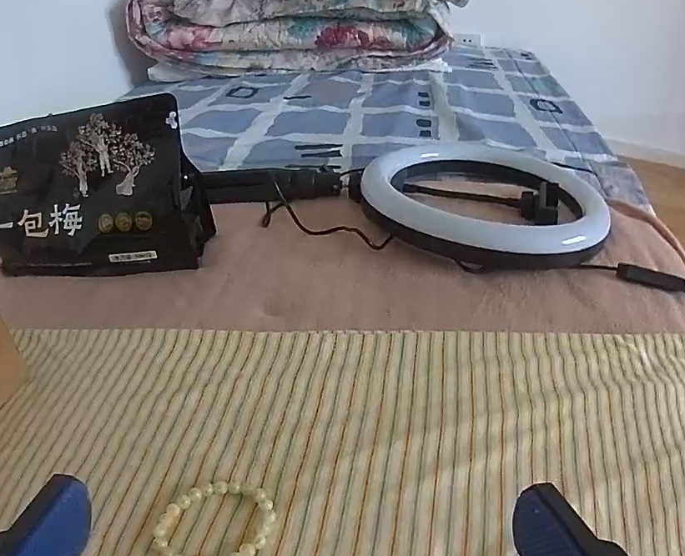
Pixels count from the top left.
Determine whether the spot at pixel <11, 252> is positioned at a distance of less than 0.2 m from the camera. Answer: no
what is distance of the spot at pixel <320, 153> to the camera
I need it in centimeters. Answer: 67.1 cm
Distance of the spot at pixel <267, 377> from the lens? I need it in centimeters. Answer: 32.4 cm
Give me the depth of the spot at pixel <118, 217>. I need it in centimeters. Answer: 41.2 cm
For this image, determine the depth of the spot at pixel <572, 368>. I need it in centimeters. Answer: 32.0 cm
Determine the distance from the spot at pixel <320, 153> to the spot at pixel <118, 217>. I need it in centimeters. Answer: 32.6 cm
